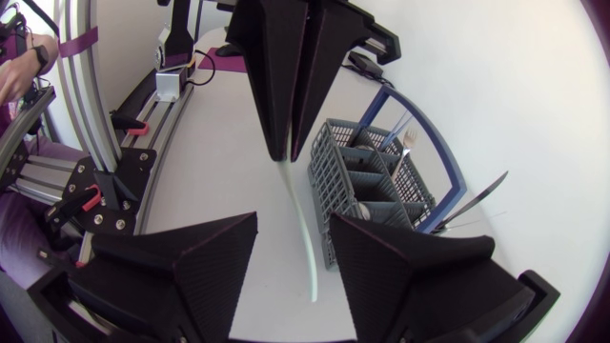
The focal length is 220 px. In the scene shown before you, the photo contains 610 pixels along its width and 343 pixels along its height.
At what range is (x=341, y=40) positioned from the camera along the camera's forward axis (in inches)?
3.69

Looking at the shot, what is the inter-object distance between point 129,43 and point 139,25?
24.1 centimetres

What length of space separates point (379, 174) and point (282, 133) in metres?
0.24

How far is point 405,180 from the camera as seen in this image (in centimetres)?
34.0

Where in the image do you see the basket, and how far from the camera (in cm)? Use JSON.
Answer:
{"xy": [381, 181], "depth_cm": 30.0}

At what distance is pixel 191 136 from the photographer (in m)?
0.40

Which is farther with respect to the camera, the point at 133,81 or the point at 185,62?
the point at 133,81

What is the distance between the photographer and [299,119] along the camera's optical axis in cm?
9.6

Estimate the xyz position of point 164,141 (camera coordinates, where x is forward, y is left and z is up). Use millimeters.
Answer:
(332, 233, 34)

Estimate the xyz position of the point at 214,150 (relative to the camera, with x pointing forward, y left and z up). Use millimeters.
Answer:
(396, 156, 20)

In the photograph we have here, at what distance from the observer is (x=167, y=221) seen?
0.27 metres

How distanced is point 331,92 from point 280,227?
551 millimetres

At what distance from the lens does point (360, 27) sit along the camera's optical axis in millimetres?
96

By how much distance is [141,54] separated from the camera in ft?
5.33

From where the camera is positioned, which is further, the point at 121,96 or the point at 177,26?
the point at 121,96

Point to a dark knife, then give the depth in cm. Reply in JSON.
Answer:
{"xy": [477, 201], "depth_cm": 20.1}

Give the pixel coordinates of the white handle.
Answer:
(307, 239)

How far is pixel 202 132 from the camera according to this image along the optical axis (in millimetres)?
420

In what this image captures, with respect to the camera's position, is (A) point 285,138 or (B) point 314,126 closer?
(A) point 285,138

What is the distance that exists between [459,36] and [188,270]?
1.03 metres
